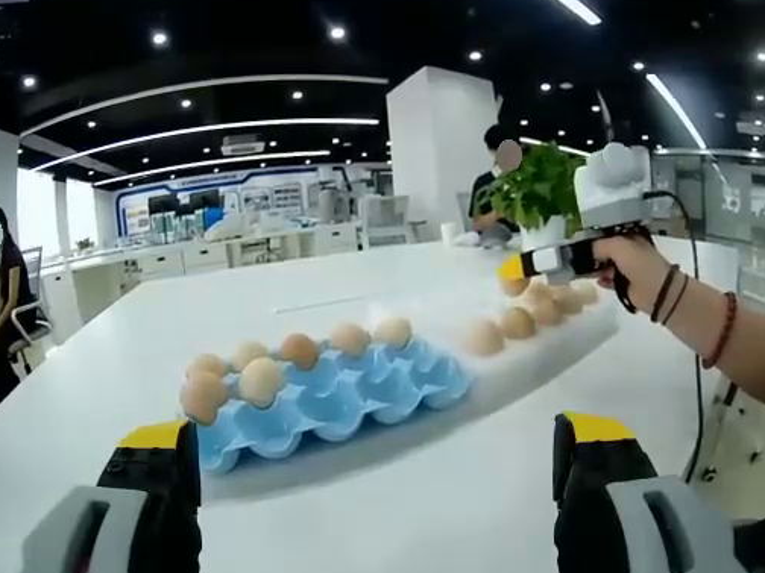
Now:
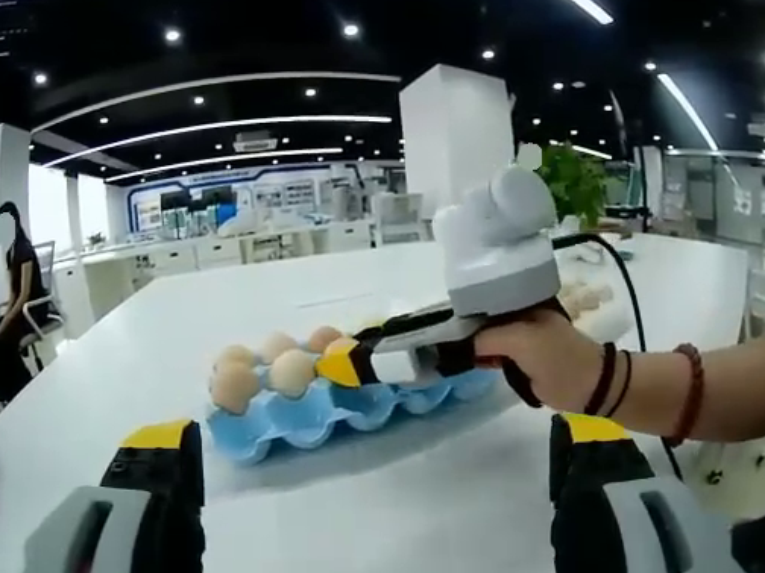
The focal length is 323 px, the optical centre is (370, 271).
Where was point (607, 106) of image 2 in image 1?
[595, 107]
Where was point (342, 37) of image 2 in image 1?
[329, 40]
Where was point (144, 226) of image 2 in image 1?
[133, 231]
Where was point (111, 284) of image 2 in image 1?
[99, 289]
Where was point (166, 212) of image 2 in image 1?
[154, 217]
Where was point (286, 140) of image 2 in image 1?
[273, 143]
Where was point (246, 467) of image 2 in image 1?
[218, 476]
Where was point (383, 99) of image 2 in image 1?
[370, 101]
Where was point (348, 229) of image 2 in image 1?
[334, 232]
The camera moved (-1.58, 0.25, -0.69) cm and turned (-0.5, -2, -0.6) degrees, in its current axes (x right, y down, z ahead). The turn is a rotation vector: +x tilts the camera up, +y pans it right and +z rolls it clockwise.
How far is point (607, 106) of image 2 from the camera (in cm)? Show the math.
Match in image 1: (595, 107)
Lens distortion: too large to triangulate
Depth by eye ~ 397.2 cm
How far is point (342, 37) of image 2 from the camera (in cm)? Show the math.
Match in image 1: (329, 40)
Lens distortion: too large to triangulate
Depth by eye ~ 290.2 cm
